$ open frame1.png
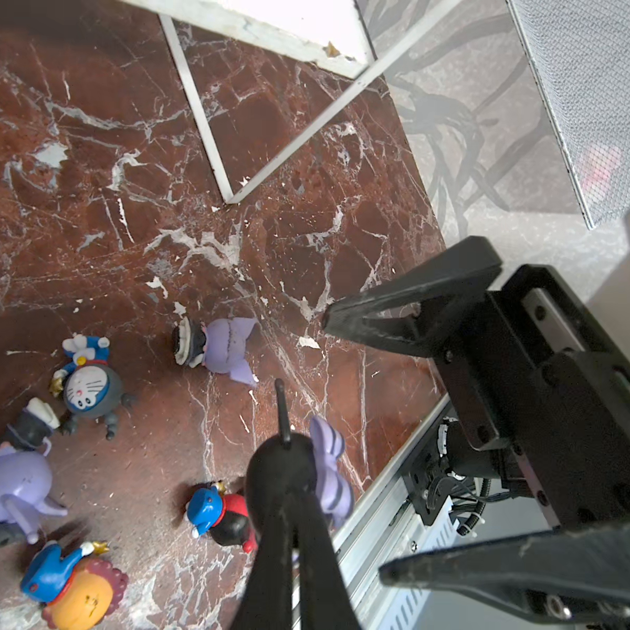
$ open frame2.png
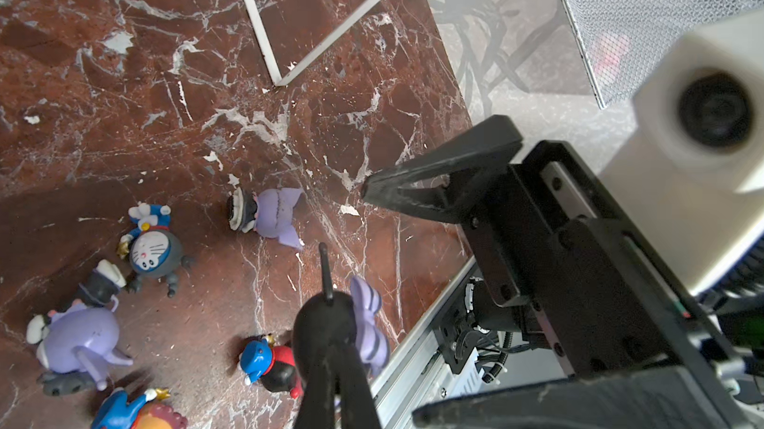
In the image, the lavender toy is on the left.
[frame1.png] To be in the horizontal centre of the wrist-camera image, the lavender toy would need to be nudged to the right.
